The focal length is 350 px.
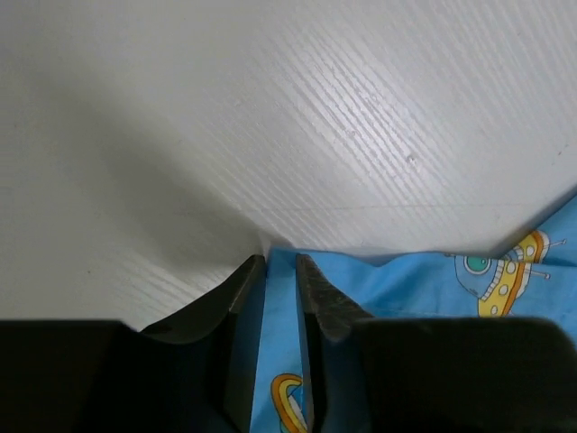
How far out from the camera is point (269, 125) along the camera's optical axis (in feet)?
0.42

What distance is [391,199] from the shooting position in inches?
6.07

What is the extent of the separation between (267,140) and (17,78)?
79 millimetres

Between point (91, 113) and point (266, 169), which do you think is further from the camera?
point (266, 169)

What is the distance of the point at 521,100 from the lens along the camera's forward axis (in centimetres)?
15.1

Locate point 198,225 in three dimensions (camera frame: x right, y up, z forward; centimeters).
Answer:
(-3.6, -0.1, 13.7)

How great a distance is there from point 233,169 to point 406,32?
0.08 m

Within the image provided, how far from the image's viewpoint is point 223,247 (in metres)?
0.14

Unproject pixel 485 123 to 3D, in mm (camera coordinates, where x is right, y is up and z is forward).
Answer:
(84, 43, 151)

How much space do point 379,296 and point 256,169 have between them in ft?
0.27

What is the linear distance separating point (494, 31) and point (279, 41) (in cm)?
8.6

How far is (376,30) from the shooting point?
0.13m

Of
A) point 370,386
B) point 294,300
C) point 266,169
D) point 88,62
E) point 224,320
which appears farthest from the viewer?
point 294,300

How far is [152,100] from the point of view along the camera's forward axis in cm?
11.7

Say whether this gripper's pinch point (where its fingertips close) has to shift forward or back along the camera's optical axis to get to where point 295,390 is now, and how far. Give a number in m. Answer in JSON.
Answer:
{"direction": "forward", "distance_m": 0.023}

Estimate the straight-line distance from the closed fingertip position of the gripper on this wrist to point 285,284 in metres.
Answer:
0.01

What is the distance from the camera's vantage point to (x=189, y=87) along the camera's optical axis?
118mm

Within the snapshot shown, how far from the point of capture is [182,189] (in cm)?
13.0

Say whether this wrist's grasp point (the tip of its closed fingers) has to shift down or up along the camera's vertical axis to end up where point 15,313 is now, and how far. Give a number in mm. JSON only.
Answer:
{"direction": "down", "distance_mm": 19}

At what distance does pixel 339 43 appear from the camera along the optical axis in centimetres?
12.5

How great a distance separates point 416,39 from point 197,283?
0.13 m

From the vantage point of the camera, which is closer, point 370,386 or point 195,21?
point 370,386

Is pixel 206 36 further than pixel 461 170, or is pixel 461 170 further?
pixel 461 170

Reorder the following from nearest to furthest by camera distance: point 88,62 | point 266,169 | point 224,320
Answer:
point 224,320 < point 88,62 < point 266,169

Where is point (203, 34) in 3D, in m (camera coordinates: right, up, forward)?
(-0.028, 0.060, 0.113)

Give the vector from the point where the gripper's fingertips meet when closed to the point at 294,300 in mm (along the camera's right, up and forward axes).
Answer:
(7, -19, 8)

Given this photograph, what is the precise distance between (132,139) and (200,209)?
0.03 metres
